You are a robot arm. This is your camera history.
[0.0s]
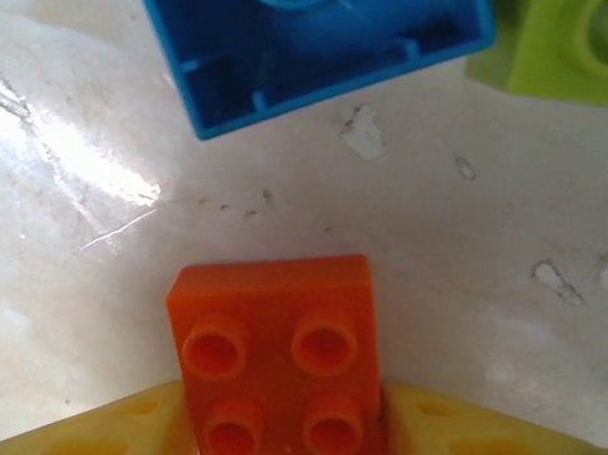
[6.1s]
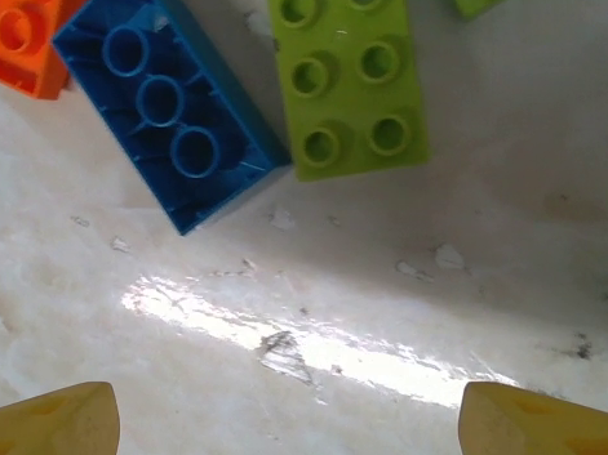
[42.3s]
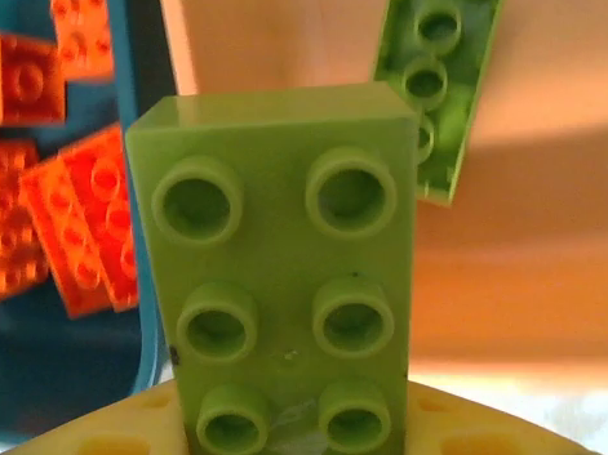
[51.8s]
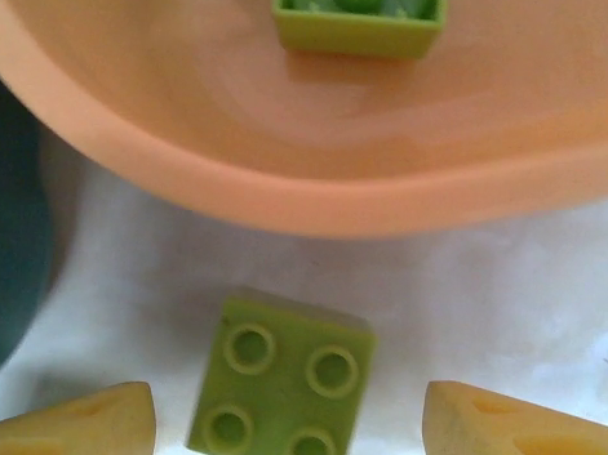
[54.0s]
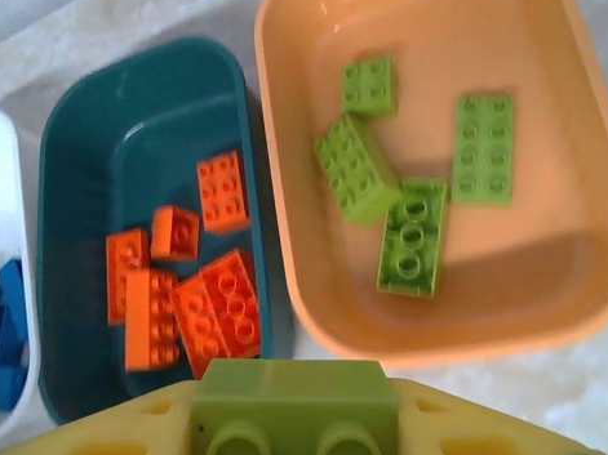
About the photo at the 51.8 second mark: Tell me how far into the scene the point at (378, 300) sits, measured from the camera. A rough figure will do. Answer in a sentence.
The point at (378, 300) lies at roughly 5 in from the camera.
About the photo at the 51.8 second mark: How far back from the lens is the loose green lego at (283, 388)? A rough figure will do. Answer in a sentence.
The depth of the loose green lego at (283, 388) is 4 in.
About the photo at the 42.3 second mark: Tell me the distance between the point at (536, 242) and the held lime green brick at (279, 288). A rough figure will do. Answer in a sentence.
The distance separating the point at (536, 242) and the held lime green brick at (279, 288) is roughly 5 in.
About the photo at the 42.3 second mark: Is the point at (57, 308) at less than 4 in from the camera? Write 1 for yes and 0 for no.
0
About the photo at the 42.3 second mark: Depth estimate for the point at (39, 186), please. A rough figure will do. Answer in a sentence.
The camera sees the point at (39, 186) at a depth of 8 in.
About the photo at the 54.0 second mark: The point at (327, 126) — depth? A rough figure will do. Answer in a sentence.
The point at (327, 126) lies at roughly 13 in from the camera.
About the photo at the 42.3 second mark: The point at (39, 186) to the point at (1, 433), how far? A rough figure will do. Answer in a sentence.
The vector from the point at (39, 186) to the point at (1, 433) has a length of 4 in.
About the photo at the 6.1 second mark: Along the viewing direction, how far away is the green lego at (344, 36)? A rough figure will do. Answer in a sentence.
The green lego at (344, 36) sits 5 in from the camera.
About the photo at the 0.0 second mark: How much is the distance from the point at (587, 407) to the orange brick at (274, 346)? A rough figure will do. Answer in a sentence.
A string stretched from the point at (587, 407) to the orange brick at (274, 346) would measure 2 in.
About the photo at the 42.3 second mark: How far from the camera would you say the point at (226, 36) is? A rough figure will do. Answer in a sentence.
The distance from the camera to the point at (226, 36) comes out to 6 in.
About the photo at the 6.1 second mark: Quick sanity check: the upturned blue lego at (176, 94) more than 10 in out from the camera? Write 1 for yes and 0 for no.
0
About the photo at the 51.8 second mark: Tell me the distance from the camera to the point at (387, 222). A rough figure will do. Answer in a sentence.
Relative to the camera, the point at (387, 222) sits at a depth of 2 in.
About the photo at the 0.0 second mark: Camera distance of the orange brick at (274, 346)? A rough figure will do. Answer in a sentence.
In camera coordinates, the orange brick at (274, 346) has a depth of 3 in.
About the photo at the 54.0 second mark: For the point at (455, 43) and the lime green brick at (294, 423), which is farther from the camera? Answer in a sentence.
Of the two, the point at (455, 43) and the lime green brick at (294, 423), the farther is the point at (455, 43).
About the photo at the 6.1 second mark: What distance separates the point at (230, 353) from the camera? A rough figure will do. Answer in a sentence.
Relative to the camera, the point at (230, 353) sits at a depth of 6 in.
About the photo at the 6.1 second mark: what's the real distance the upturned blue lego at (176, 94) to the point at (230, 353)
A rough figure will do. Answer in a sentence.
Taking depth into account, the upturned blue lego at (176, 94) and the point at (230, 353) are 3 in apart.
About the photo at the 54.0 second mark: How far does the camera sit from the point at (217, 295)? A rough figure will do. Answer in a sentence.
Measured from the camera, the point at (217, 295) is 13 in away.
